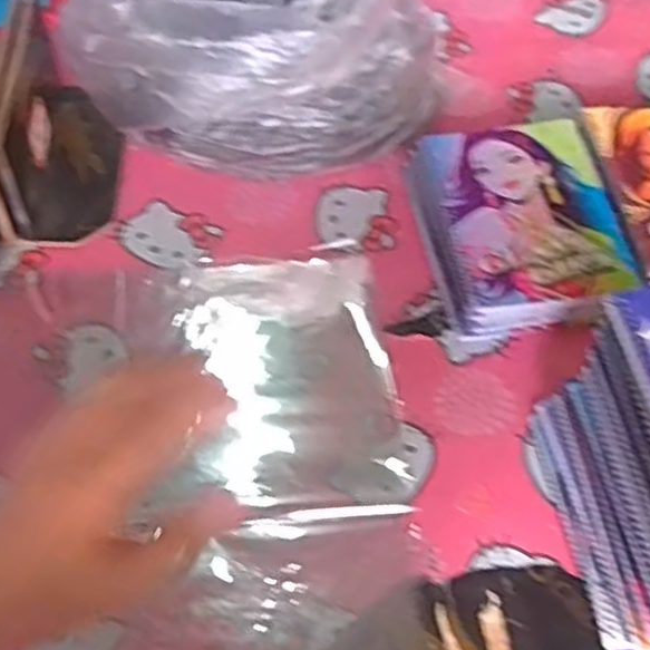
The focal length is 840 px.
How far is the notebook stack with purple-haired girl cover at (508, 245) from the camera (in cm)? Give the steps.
Endpoints: (487, 130), (551, 324)
True span ~ 18.2 cm
Span in the image = sqrt((551 - 487)**2 + (324 - 130)**2) = 204 px
Depth = focal length * true span / span in the image = 840 * 18.2 / 204 = 74.9 cm
